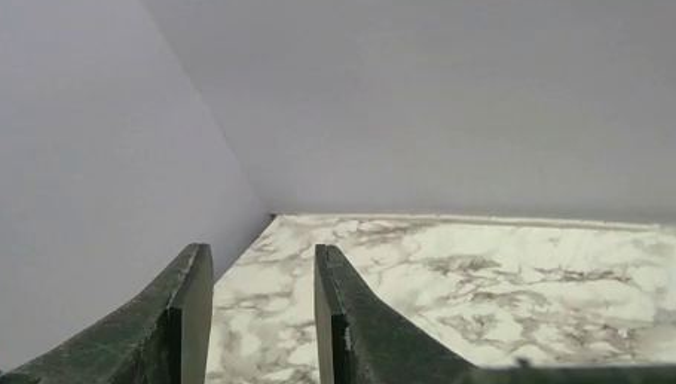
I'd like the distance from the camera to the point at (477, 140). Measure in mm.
783 mm.

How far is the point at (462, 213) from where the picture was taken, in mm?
881 mm.

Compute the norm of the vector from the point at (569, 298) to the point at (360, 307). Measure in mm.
631 mm.

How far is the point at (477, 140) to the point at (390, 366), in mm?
725 mm.

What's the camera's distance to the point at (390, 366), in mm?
80 mm.

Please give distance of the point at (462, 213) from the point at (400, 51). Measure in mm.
248 mm.

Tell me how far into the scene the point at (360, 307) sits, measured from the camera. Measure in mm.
104 mm.

